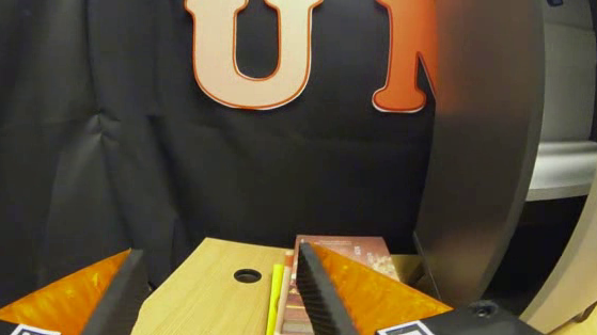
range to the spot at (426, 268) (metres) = 0.514
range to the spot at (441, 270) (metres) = 0.443
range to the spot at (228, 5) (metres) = 0.682
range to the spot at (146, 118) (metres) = 0.803
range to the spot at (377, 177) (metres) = 0.765
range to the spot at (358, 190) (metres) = 0.781
